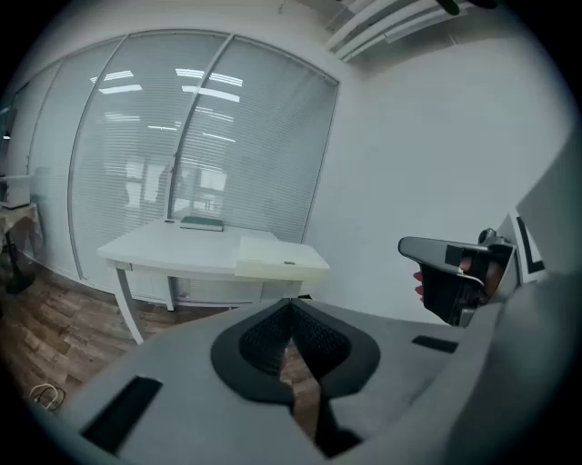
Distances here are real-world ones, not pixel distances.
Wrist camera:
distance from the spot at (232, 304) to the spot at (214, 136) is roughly 1387 mm
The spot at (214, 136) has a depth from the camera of 759 mm.
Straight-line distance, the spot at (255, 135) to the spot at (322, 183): 684 mm.
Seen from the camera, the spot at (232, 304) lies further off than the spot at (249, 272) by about 724 mm.
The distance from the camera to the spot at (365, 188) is 971 mm.
